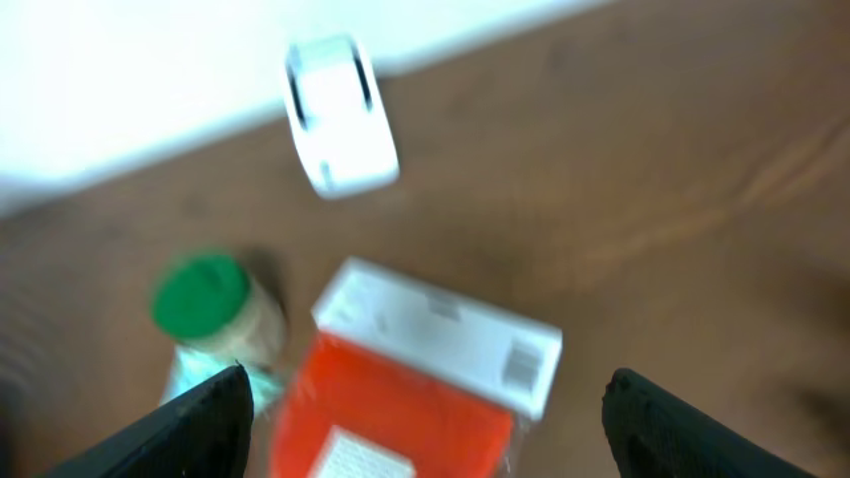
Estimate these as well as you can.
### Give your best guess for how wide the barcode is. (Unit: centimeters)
approx. 2.6 cm

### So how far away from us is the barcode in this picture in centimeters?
approx. 33.4 cm

